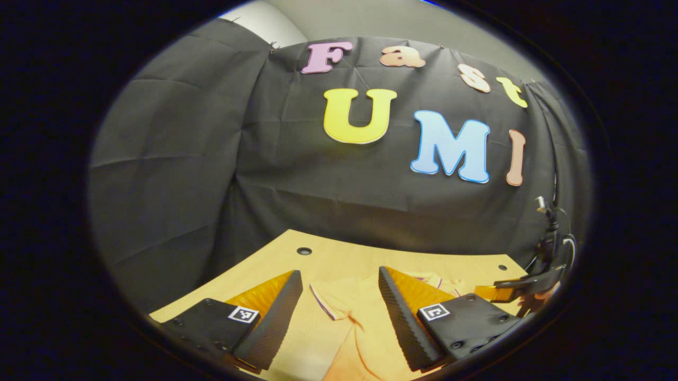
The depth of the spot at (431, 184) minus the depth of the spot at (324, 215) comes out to -131 mm.
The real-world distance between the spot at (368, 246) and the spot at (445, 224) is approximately 358 mm.
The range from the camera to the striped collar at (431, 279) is 429 mm.
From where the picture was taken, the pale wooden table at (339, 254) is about 604 mm away.
